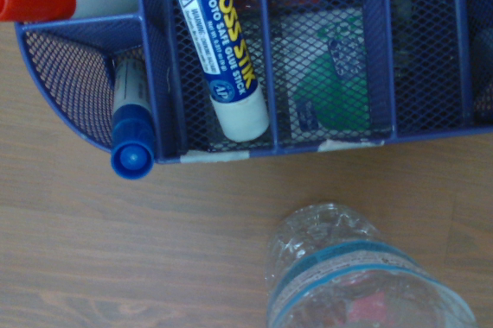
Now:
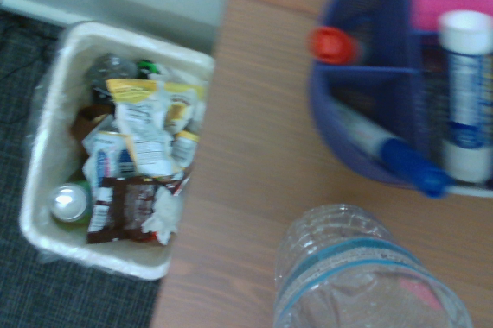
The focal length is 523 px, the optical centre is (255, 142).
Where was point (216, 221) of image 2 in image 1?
[15, 227]
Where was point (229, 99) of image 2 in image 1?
[13, 82]
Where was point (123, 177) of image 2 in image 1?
hidden
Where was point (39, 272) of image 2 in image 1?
out of view
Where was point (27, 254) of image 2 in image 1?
out of view
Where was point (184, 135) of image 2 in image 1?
hidden
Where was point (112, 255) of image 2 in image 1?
hidden
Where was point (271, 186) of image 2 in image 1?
[74, 179]
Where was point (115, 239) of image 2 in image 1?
hidden
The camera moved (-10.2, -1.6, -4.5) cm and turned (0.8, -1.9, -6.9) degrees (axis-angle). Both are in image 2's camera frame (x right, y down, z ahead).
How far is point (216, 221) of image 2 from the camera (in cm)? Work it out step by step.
In image 1: (15, 227)
Lens distortion: small
Without the rotation = (15, 227) rotated by (-0.8, 1.9, 6.9) degrees = (26, 205)
Shift in x = 26 − 216 = -190 px
Pixels from centre = 26 − 255 = -229 px
Depth = (focal length × move right − pixels from centre × move ahead) ÷ shift = (523 × (-10.2) − (-229) × (-4.5)) ÷ (-190) = (-5334.6 − 1030.5) ÷ (-190) = -6365.1 ÷ (-190) = 33.5 cm
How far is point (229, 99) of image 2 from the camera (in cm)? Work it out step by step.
In image 1: (13, 82)
Lens distortion: small
Without the rotation = (13, 82) rotated by (-0.8, 1.9, 6.9) degrees = (42, 63)
Shift in x = 42 − 229 = -187 px
Pixels from centre = 42 − 255 = -213 px
Depth = (focal length × move right − pixels from centre × move ahead) ÷ shift = (523 × (-10.2) − (-213) × (-4.5)) ÷ (-187) = (-5334.6 − 958.5) ÷ (-187) = -6293.1 ÷ (-187) = 33.7 cm
